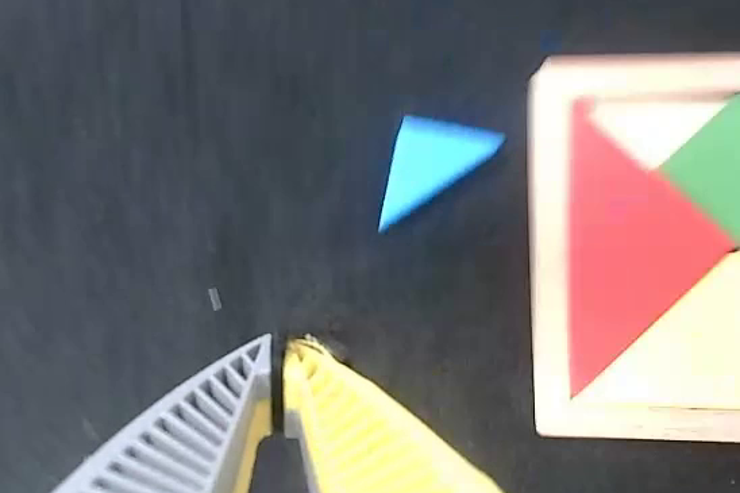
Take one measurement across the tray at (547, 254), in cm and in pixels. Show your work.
Real size ≈ 12.4 cm
Edge pixels: (642, 56), (642, 439)
Size in the image = 439 - 56 = 383 px
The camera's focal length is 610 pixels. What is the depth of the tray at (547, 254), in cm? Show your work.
Depth = focal length * real size / size in the image = 610 * 12.4 / 383 = 19.7 cm
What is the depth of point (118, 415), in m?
0.229
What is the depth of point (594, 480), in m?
0.198
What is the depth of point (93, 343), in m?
0.233
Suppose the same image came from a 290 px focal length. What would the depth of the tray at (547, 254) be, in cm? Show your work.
Depth = focal length * real size / size in the image = 290 * 12.4 / 383 = 9.4 cm
